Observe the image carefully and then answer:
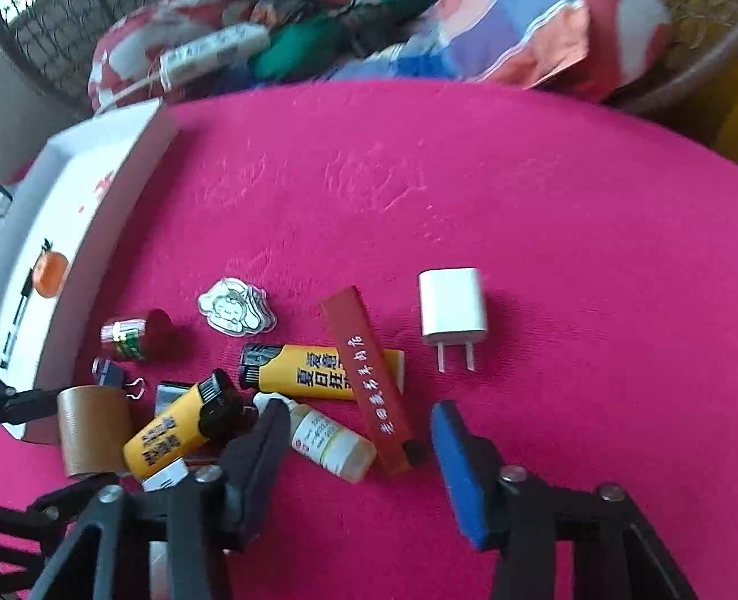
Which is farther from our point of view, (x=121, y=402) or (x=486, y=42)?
(x=486, y=42)

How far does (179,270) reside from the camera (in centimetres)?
19.6

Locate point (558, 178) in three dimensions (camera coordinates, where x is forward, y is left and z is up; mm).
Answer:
(179, -114, 74)

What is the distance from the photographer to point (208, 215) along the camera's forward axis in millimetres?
208

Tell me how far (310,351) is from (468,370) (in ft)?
0.232

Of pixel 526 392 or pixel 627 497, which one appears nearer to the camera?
pixel 627 497

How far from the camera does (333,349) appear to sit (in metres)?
0.150

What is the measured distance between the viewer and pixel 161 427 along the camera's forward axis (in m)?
0.125

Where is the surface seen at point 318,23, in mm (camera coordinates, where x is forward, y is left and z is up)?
(300, 56, 317)

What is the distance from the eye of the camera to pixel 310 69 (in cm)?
30.5

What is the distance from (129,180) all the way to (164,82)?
16.1 cm

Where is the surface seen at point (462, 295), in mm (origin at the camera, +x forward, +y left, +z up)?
(135, -37, 2)

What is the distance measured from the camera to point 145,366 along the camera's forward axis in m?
0.175

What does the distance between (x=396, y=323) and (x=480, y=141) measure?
130 millimetres

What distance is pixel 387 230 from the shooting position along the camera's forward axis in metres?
0.182

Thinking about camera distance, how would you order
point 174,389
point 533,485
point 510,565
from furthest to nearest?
point 174,389 > point 533,485 > point 510,565

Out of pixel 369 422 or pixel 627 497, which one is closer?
pixel 627 497

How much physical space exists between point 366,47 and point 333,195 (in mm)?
263

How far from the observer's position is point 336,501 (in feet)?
0.446

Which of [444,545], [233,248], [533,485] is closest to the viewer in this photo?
[533,485]

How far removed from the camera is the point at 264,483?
0.256ft

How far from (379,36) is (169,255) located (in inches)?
13.46

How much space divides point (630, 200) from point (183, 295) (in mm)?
283
